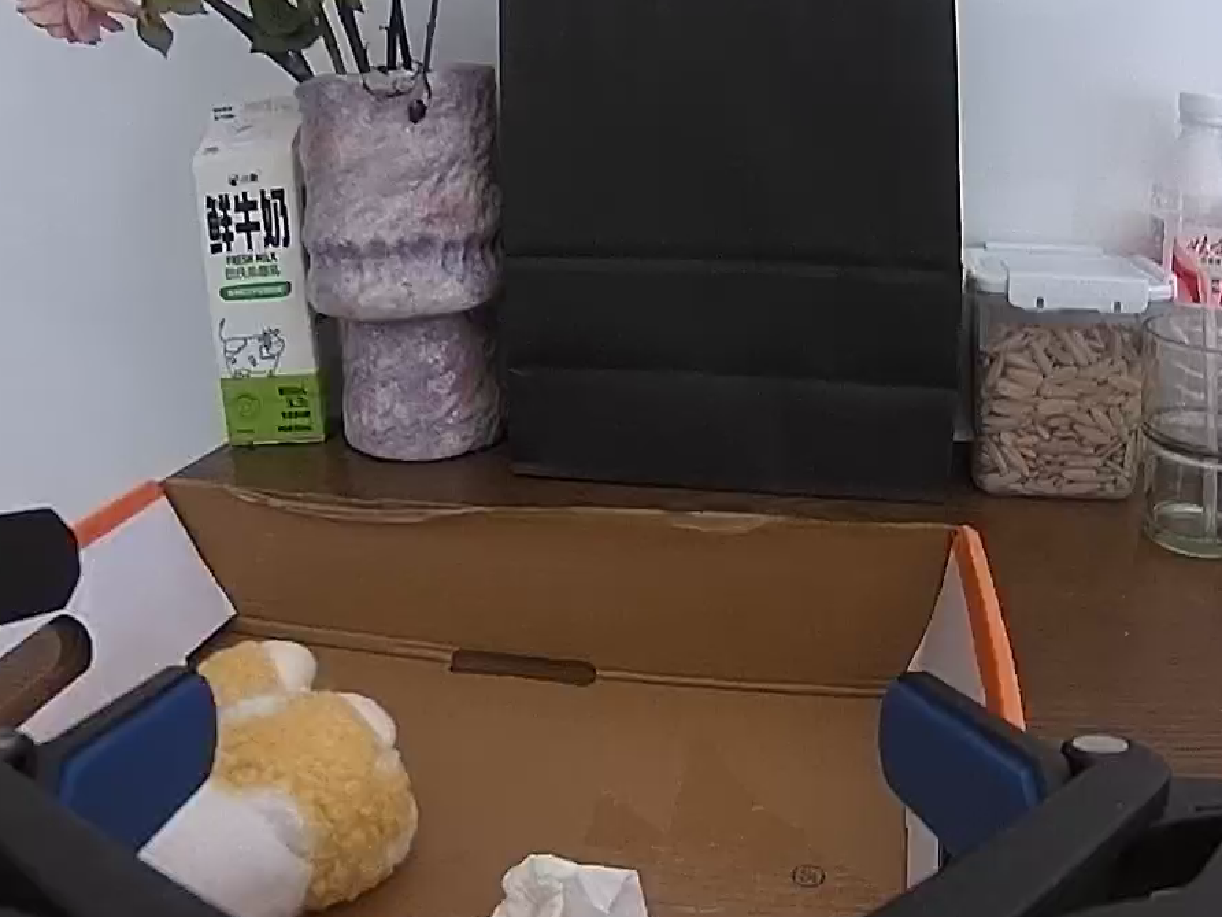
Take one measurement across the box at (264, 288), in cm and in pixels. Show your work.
Actual size ≈ 22.9 cm
Edge pixels: (240, 105), (284, 441)
Size in pixels = √((284 - 240)² + (441 - 105)²) = 339 px
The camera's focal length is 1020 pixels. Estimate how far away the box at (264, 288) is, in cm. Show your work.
Depth = focal length × actual size / size in pixels = 1020 × 22.9 / 339 = 68.9 cm
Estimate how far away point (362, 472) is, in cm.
62.7
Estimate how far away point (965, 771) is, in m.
0.102
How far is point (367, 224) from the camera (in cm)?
57.7
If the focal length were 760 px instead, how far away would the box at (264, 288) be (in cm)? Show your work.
Depth = focal length × actual size / size in pixels = 760 × 22.9 / 339 = 51.3 cm
